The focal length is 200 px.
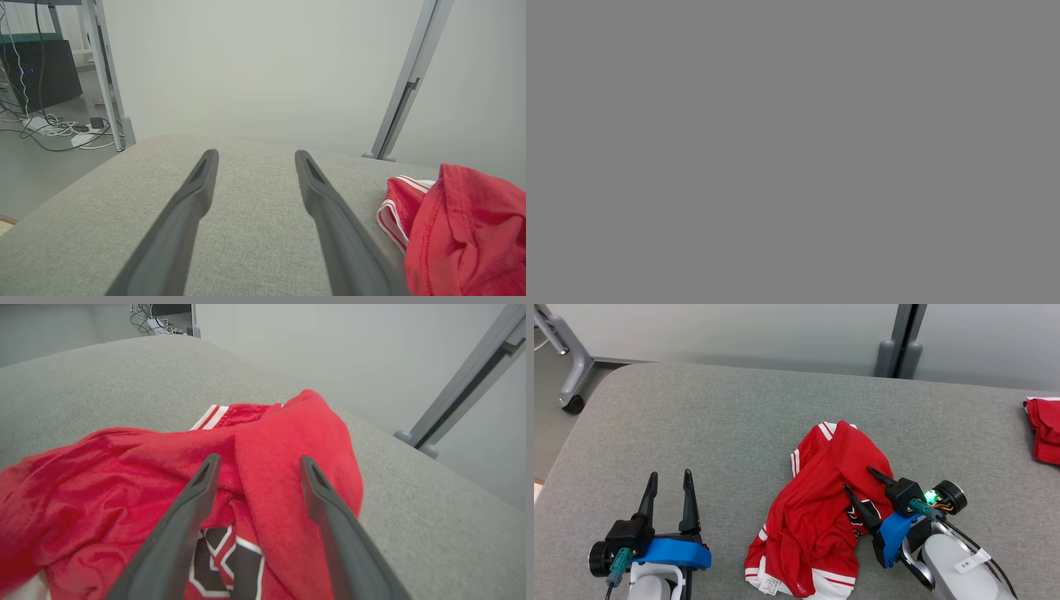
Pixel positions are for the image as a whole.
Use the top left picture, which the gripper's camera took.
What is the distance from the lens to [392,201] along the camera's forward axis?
0.794ft

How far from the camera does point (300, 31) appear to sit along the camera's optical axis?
1.895ft

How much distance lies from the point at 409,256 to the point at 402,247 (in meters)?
0.039

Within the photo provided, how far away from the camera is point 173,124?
0.806m

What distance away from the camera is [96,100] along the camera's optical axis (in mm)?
1596

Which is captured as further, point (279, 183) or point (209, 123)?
point (209, 123)

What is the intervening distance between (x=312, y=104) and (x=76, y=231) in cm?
62.4

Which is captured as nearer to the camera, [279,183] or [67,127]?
[279,183]

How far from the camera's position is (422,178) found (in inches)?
13.96

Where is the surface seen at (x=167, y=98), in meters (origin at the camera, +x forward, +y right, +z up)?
(0.759, -0.358, 0.164)

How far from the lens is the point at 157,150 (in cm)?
39.5

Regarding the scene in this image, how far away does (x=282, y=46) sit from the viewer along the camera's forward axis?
1.980ft

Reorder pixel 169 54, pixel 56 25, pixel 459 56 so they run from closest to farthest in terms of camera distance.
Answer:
pixel 459 56 → pixel 169 54 → pixel 56 25

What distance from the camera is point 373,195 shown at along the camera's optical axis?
29.7 centimetres

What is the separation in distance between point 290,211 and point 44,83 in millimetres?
1953

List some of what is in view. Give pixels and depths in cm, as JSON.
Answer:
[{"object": "garment", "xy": [459, 222], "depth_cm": 19.6}]

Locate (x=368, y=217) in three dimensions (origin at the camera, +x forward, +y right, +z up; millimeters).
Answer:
(254, 136, -96)

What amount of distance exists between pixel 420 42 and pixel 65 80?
2177mm
